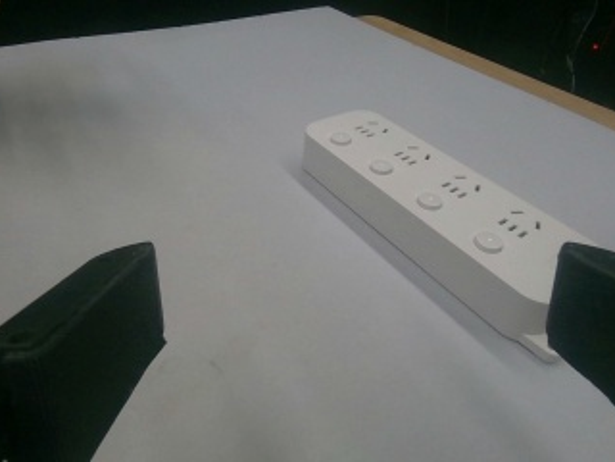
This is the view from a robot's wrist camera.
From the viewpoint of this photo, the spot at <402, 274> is 24.2 cm away.
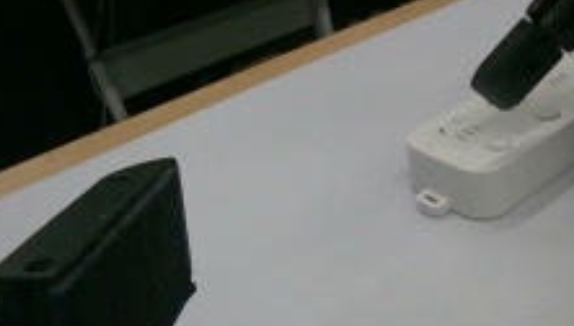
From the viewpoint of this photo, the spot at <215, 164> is 42.0 cm away.
